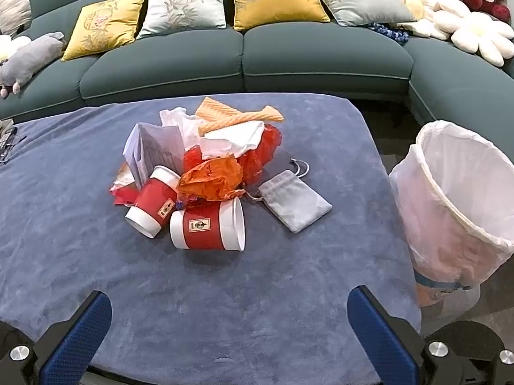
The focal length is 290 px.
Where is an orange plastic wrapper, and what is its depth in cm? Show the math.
Position in the image: (211, 181)
Edges: (207, 160), (211, 201)
Apparent size = √((211 - 207)² + (201 - 160)²) = 41 px
Real size ≈ 4.9 cm
Distance from the camera = focal length × real size / apparent size = 290 × 4.9 / 41 = 34.7 cm
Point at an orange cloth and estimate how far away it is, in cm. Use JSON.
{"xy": [211, 109], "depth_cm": 49.5}
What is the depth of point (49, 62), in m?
1.210
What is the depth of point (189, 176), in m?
0.325
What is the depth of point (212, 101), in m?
0.503
